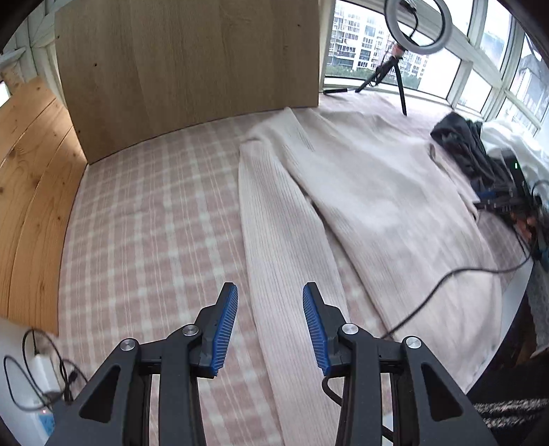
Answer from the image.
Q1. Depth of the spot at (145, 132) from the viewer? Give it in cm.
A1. 37.0 cm

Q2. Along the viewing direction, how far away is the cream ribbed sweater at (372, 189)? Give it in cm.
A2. 30.7 cm

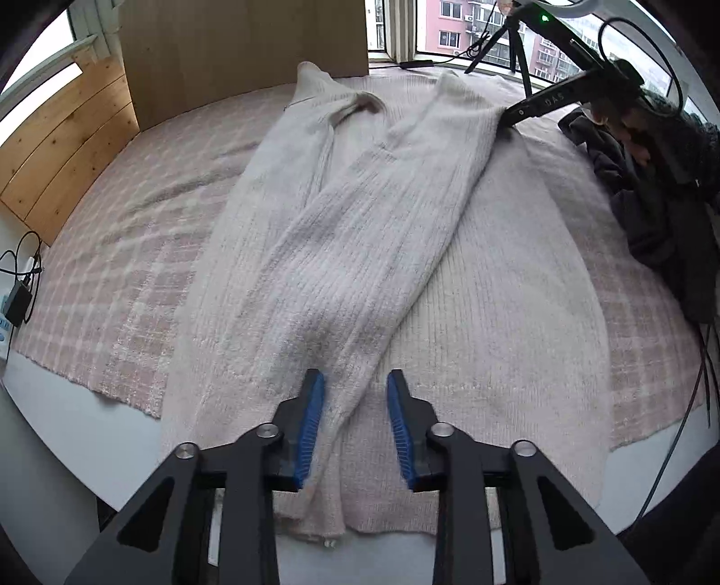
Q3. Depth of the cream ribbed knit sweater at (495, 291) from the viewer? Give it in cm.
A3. 14.4 cm

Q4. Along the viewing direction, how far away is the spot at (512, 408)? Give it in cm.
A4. 11.5 cm

